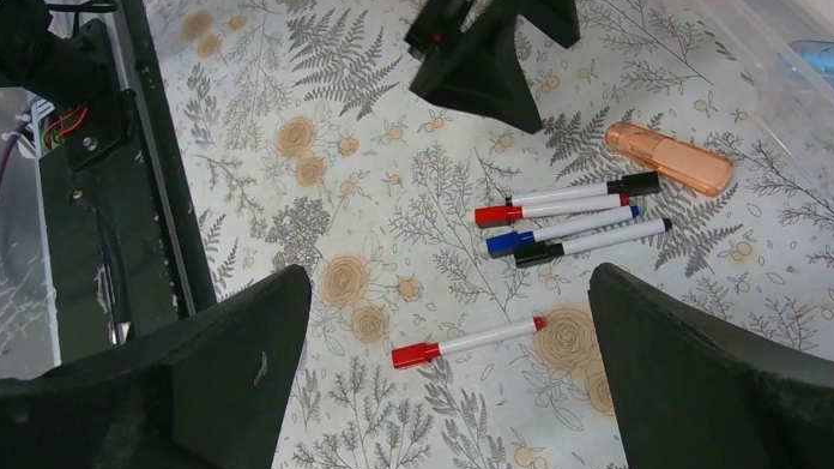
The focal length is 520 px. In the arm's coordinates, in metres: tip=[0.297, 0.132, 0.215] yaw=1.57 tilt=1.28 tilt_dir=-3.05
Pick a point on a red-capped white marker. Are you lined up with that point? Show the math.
Red-capped white marker: pixel (419, 353)
Spot straight below the gripper: (546, 358)
Gap right in the picture ≈ -0.083 m
Gap up in the picture ≈ 0.006 m
Picture right, in the arm's axes = (cos(yaw), sin(yaw)) = (cos(1.57), sin(1.57)) = (0.001, 1.000)
Picture up, in the arm's axes = (-sin(yaw), cos(yaw)) = (-1.000, 0.001)
Move = gap right · picture right + gap up · picture up = -0.083 · (0.001, 1.000) + 0.006 · (-1.000, 0.001) = (-0.006, -0.083) m
Target = tip + move = (0.297, 0.132) + (-0.006, -0.083) = (0.291, 0.049) m
Distance to move = √((-0.006)² + (-0.083)²) = 0.083 m
Lined up (within 0.02 m)? 0.083 ≥ 0.02, so no
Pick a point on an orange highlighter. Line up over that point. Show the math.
Orange highlighter: pixel (692, 164)
Spot straight below the gripper: (546, 358)
Gap right in the picture ≈ 0.105 m
Gap up in the picture ≈ 0.117 m
Picture right, in the arm's axes = (cos(yaw), sin(yaw)) = (cos(1.57), sin(1.57)) = (0.001, 1.000)
Picture up, in the arm's axes = (-sin(yaw), cos(yaw)) = (-1.000, 0.001)
Move = gap right · picture right + gap up · picture up = 0.105 · (0.001, 1.000) + 0.117 · (-1.000, 0.001) = (-0.117, 0.105) m
Target = tip + move = (0.297, 0.132) + (-0.117, 0.105) = (0.180, 0.237) m
Distance to move = √((-0.117)² + 0.105²) = 0.157 m
Lined up before the move (within 0.02 m)? 0.157 ≥ 0.02, so no
